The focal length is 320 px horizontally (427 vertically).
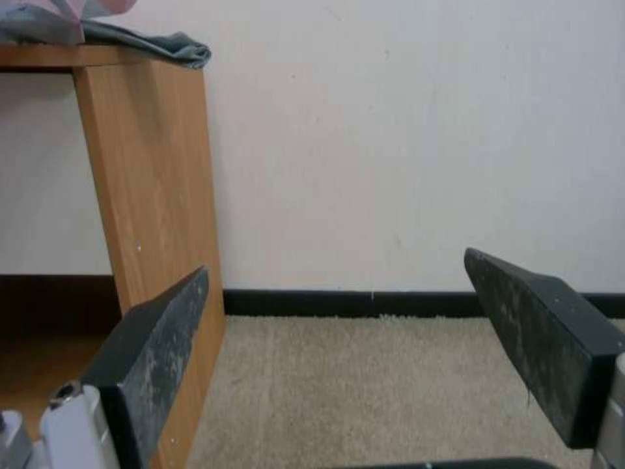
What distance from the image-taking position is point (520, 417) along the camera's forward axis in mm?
588

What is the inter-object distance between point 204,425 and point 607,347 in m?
0.59

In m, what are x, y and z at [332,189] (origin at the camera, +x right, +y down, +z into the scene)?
(0.037, -0.072, 0.675)

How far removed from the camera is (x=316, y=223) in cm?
70.0

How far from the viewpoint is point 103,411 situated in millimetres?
71

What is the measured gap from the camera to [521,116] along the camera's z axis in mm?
633

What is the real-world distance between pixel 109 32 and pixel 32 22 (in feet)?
0.22

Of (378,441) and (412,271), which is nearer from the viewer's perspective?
(378,441)

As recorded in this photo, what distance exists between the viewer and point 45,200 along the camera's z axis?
0.998 feet

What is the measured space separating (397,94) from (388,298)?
349 millimetres

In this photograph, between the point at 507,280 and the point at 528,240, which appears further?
the point at 528,240

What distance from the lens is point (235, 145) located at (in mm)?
641

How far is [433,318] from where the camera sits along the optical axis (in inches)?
30.94

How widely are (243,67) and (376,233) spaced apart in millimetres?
373

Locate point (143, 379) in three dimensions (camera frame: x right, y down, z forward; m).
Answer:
(-0.043, 0.027, 0.080)

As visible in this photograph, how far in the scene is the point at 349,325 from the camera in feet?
2.48

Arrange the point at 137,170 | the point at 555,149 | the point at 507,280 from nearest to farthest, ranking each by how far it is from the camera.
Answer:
the point at 507,280 → the point at 137,170 → the point at 555,149

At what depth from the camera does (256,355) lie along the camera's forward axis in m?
0.68

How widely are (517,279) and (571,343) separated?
2.3 cm

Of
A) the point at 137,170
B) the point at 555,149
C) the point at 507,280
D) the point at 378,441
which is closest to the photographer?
the point at 507,280

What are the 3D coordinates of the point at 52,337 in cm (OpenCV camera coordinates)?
(-48.9, 14.3, 58.9)

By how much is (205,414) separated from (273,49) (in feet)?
1.67
